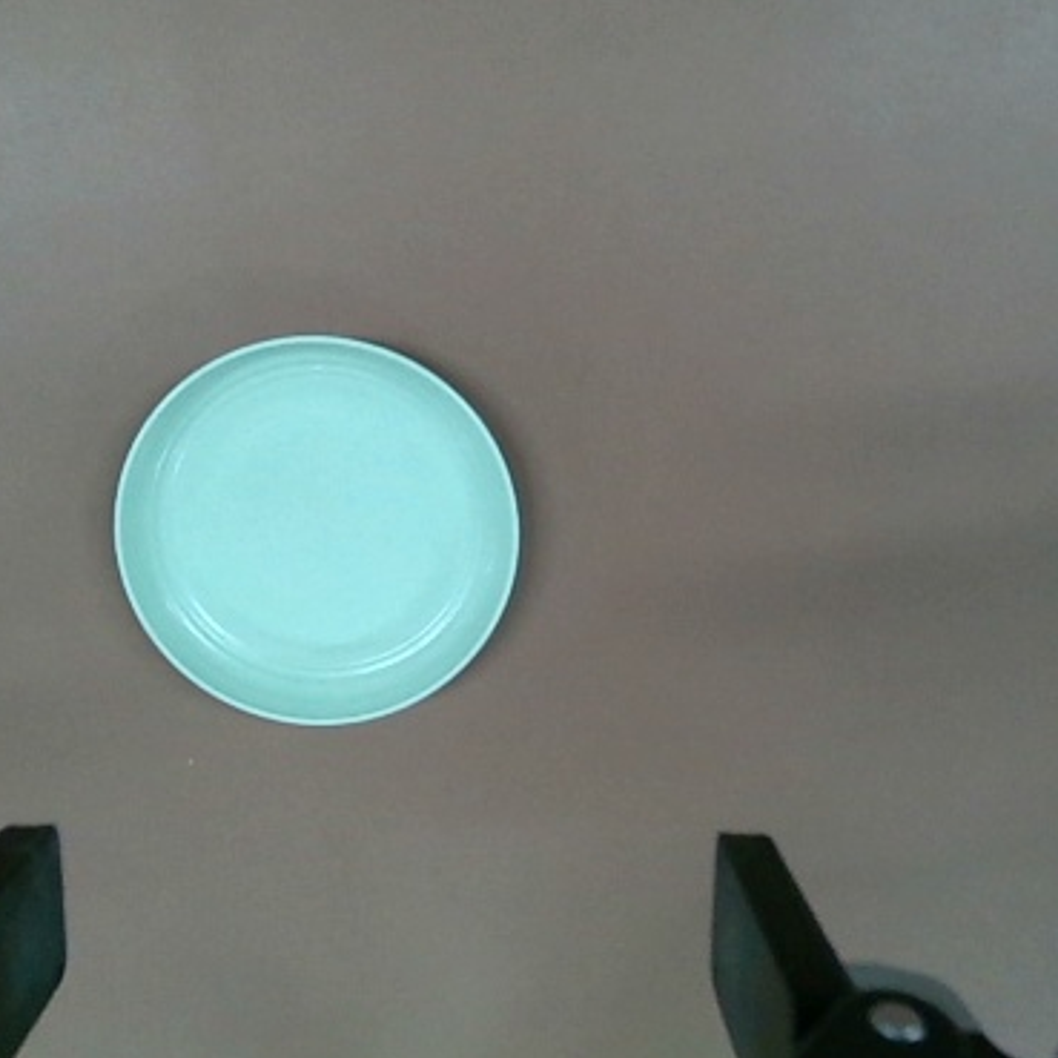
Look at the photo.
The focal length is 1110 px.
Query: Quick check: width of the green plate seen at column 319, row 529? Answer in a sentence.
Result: It's about 20.1 cm across.
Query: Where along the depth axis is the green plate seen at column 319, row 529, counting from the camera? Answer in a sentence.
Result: The camera is 56.6 cm from the green plate seen at column 319, row 529.
